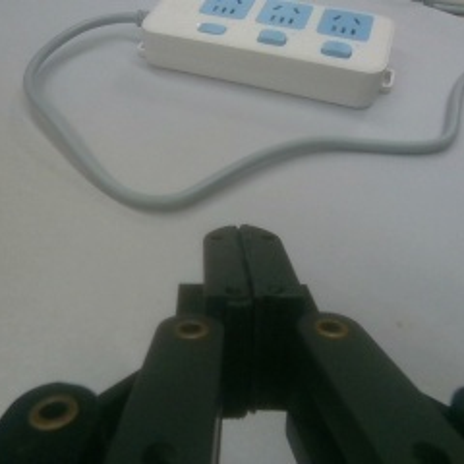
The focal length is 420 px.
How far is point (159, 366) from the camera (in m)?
0.063
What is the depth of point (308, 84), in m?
0.275
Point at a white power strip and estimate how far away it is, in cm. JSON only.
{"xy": [302, 49], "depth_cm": 26.8}
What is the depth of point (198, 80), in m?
0.299
